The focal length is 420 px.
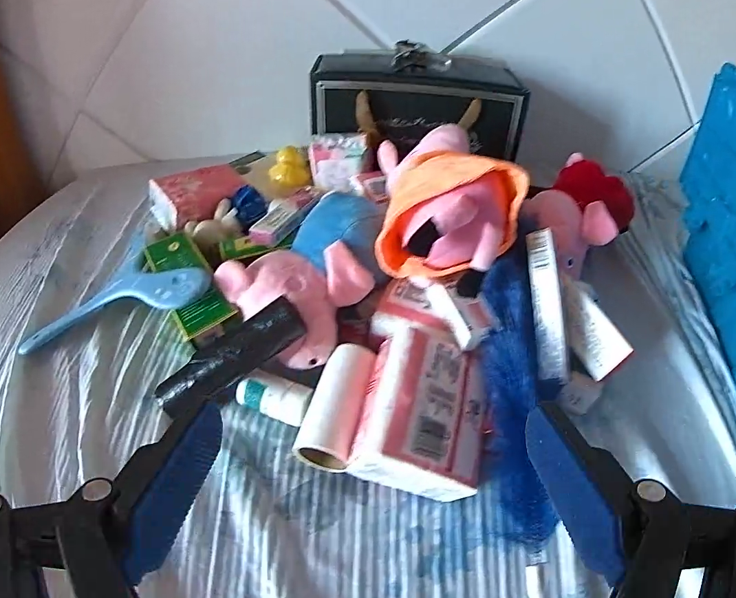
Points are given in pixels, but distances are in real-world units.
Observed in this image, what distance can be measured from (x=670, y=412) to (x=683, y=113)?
62.5 centimetres

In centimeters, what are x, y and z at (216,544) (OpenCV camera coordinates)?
(-11.5, 18.7, 26.7)

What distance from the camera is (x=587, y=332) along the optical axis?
1.103 ft

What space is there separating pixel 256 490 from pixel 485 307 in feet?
0.780

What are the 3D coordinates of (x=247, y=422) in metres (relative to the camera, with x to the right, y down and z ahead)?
(-0.103, 0.106, 0.341)

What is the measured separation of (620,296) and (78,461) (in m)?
0.604

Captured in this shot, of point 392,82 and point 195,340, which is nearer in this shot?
point 195,340

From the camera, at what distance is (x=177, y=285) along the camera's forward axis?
354 mm

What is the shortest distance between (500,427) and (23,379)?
472 mm

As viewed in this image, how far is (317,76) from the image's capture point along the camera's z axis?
46.1 cm

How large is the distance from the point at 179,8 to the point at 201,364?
20.90 inches

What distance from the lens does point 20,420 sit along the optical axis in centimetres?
31.1

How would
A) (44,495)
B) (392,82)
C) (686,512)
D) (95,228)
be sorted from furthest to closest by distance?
(95,228), (392,82), (44,495), (686,512)

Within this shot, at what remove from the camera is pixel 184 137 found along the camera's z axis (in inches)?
25.12

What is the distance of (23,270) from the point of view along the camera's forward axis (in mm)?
462

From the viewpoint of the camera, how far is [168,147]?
2.128 feet

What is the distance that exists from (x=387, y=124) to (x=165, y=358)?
37.7 centimetres

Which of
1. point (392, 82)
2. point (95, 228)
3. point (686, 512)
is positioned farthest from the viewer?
point (95, 228)

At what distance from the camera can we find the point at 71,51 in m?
0.488

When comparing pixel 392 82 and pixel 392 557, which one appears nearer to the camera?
pixel 392 557

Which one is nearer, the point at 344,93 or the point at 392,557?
the point at 392,557

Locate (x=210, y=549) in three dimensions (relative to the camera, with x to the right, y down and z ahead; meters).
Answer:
(-0.119, 0.190, 0.264)

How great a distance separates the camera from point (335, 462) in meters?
0.319
